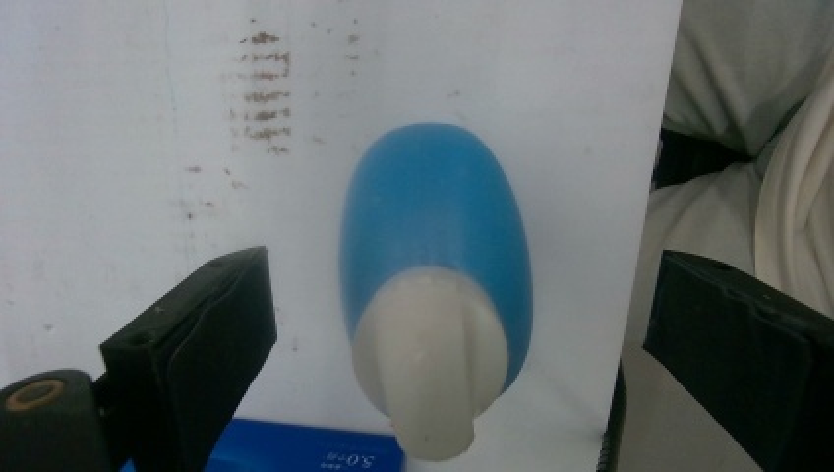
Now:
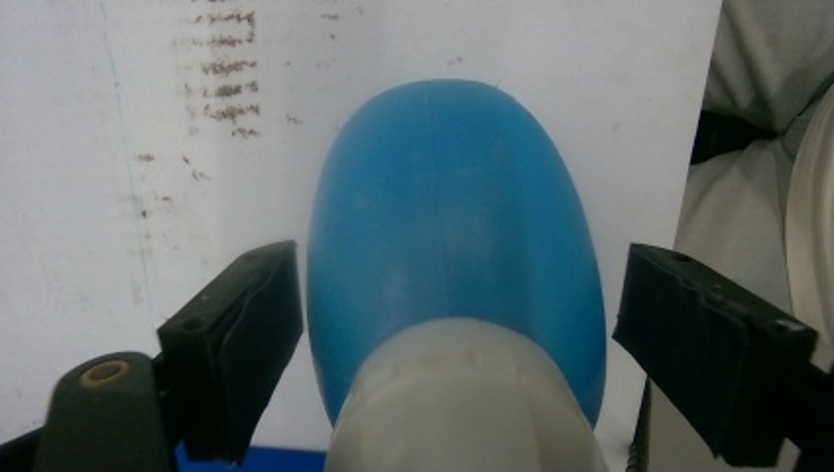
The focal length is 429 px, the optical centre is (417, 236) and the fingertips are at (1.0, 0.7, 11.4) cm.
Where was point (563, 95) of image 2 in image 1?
[543, 123]
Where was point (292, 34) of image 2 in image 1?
[320, 70]
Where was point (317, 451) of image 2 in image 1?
[327, 428]
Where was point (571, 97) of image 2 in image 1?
[550, 125]
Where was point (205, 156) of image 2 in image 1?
[244, 169]
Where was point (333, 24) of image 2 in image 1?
[354, 63]
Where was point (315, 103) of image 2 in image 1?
[337, 127]
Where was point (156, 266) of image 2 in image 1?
[197, 261]
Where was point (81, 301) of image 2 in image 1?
[132, 290]
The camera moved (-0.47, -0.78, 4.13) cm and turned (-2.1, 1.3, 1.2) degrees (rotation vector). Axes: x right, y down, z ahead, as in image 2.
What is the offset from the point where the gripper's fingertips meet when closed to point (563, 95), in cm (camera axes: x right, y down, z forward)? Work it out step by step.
Same point in image 1: (543, 123)
Lens distortion: small
Corrected for the turn = (543, 123) rotated by (2.1, -1.3, -1.2) degrees = (531, 104)
Parallax in x = 531 − 563 = -32 px
Pixels from centre = 531 − 417 = 114 px
Depth = (focal length × move right − pixels from centre × move ahead) / parallax = (429 × (-0.47) − 114 × 4.13) / (-32) = (-201.63 − 470.82) / (-32) = -672.45 / (-32) = 21.0 cm
Right of the camera = (x − centre x) × depth / focal length = (563 − 417) × 21.0 / 429 = 7.1 cm
Down from the camera = (y − centre y) × depth / focal length = (95 − 236) × 21.0 / 429 = -6.9 cm
From the fingertips = (right, down, depth) − fingertips = (7.1, -6.9, 21.0) − (1.0, 0.7, 11.4) = (6.1, -7.6, 9.6) cm
Would the fingertips close on that exact spot? no
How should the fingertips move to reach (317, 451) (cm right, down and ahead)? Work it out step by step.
Same point in image 1: (327, 428)
Lens distortion: small
Corrected for the turn = (327, 428) rotated by (2.1, -1.3, -1.2) degrees = (322, 412)
Parallax in y = 412 − 451 = -39 px
Pixels from centre = 412 − 236 = 176 px
Depth = (focal length × move down − pixels from centre × move ahead) / parallax = (429 × (-0.78) − 176 × 4.13) / (-39) = (-334.62 − 726.88) / (-39) = -1061.5 / (-39) = 27.2 cm
Right of the camera ≈ -6.4 cm
Down from the camera ≈ 13.8 cm
From the fingertips = (right, down, depth) − fingertips = (-6.4, 13.8, 27.2) − (1.0, 0.7, 11.4) = (-7.4, 13.1, 15.8) cm
Would the fingertips close on that exact spot? no
